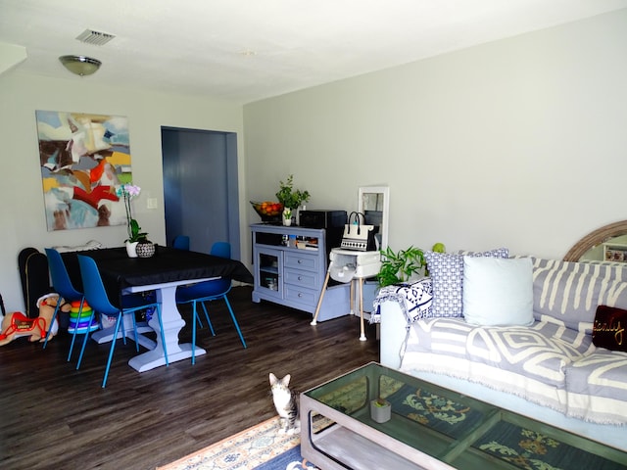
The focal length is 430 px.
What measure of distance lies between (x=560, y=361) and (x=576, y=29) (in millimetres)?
2187

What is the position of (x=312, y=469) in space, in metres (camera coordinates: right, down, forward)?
(-0.01, 1.12, 2.06)

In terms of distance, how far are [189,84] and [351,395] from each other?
12.4 feet

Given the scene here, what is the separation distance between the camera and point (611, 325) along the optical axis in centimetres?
239

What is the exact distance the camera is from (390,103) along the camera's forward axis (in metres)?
4.07

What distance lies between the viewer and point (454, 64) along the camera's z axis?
3566 mm

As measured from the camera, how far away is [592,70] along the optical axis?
2.84 m

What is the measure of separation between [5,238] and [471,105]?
14.4 feet

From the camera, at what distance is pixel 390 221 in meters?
4.17

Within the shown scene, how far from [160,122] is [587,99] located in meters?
4.26

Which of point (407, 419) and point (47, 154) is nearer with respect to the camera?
point (407, 419)

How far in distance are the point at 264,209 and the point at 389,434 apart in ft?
11.2

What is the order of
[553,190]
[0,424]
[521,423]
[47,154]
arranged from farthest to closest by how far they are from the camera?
[47,154], [553,190], [0,424], [521,423]

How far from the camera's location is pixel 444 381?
2686mm

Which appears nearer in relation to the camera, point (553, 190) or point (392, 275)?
point (553, 190)

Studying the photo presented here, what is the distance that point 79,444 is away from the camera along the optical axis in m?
2.32

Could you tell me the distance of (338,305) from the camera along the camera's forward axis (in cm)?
452

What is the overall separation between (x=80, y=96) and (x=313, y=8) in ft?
9.98

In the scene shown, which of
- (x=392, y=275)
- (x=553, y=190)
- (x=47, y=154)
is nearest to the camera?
(x=553, y=190)

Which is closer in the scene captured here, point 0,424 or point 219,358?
point 0,424

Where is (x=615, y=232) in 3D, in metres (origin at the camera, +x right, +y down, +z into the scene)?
(1.95, -0.02, 2.79)

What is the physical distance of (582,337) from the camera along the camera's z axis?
2.55 meters

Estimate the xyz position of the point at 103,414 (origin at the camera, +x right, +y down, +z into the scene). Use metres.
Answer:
(-1.27, 1.09, 2.62)
